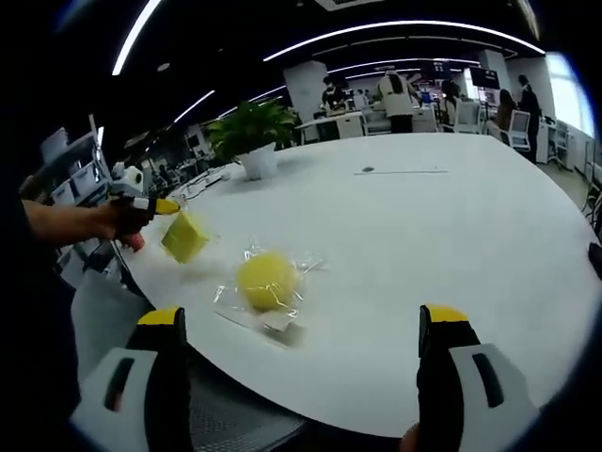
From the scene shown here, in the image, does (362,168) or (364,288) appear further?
(362,168)

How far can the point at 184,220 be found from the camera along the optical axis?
0.325 metres

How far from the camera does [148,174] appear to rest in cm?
440.4

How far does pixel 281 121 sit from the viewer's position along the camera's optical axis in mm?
734

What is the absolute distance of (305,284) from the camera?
273mm

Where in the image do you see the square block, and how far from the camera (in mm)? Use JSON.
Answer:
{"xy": [184, 235], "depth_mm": 325}

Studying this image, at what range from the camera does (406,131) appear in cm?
223.2

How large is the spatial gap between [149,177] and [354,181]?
20.222 ft

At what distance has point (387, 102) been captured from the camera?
2.037m

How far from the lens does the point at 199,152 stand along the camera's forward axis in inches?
197.01

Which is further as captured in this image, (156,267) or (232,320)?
(156,267)

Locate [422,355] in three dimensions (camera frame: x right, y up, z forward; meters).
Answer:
(0.057, -0.063, 0.065)

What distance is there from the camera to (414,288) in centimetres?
20.9

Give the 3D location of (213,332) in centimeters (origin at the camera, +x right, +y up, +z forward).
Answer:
(-12.9, -15.9, 23.3)

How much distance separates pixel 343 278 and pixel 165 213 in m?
0.340

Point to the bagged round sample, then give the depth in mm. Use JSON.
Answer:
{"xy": [265, 281], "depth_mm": 243}

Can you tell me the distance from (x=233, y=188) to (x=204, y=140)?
17.614 feet

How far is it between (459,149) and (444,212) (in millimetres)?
486

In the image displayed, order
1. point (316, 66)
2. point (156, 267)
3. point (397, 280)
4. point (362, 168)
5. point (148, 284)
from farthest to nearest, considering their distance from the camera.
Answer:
point (316, 66), point (362, 168), point (156, 267), point (148, 284), point (397, 280)
